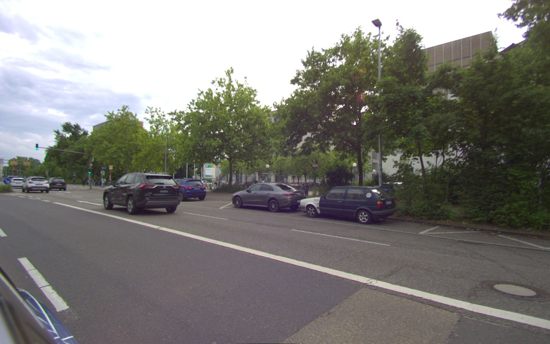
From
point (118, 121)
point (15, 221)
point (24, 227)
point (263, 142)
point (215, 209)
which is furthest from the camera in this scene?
point (118, 121)

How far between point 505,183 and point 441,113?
314 cm

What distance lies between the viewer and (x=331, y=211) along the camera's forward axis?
11633mm

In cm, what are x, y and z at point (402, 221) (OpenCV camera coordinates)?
(527, 197, 1144)

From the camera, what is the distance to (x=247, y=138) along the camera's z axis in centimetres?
2671

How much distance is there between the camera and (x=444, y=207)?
10918 millimetres

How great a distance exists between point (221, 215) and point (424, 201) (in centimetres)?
872

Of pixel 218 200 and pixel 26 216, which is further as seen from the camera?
pixel 218 200

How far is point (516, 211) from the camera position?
29.6 feet

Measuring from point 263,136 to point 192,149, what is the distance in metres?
7.57

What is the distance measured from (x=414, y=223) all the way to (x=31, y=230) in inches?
498

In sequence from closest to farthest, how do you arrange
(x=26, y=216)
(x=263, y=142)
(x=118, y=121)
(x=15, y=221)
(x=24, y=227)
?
(x=24, y=227) < (x=15, y=221) < (x=26, y=216) < (x=263, y=142) < (x=118, y=121)

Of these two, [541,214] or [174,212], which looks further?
[174,212]

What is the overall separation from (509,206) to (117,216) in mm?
14157

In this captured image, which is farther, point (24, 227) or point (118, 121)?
point (118, 121)

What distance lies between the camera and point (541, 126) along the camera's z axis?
8570mm

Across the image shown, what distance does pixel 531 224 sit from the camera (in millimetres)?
8733

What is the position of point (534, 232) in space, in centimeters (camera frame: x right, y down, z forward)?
(794, 180, 860)

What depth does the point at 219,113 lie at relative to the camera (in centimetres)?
2700

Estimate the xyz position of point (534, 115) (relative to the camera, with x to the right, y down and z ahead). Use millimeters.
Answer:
(7982, -1631, 8658)

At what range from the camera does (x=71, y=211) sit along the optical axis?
12.8m

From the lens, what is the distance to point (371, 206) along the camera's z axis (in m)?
10.5

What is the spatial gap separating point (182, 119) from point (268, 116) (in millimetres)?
9343
